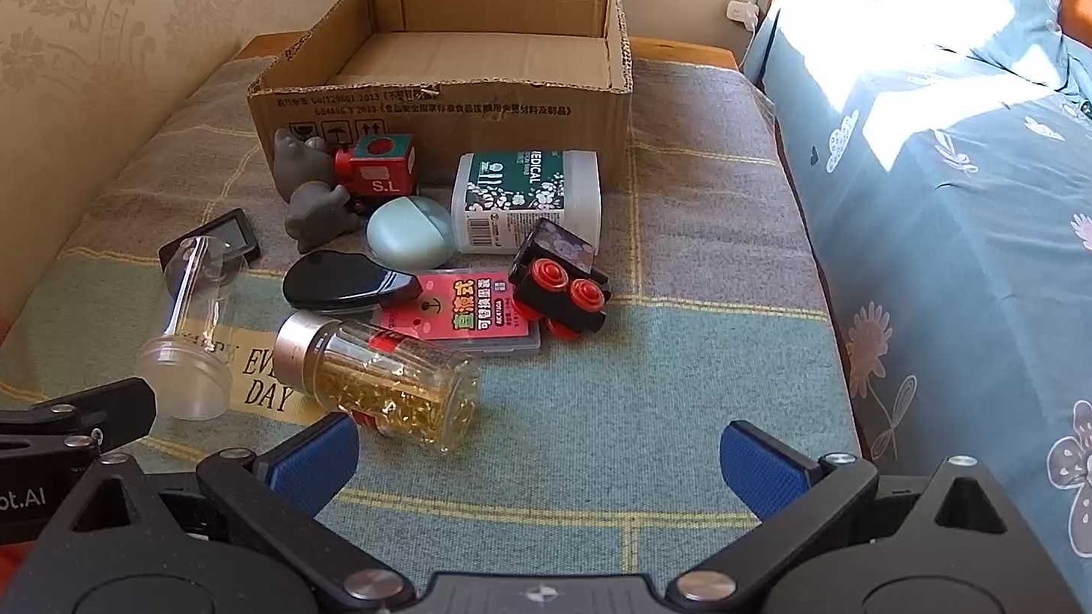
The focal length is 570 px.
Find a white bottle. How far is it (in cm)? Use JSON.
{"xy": [503, 193], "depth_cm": 30.7}
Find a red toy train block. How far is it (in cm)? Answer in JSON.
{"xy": [558, 282], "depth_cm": 27.0}
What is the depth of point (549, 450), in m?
0.252
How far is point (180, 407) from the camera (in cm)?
24.1
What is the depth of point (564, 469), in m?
0.245
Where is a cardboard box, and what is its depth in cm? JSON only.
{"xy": [461, 63], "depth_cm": 46.9}
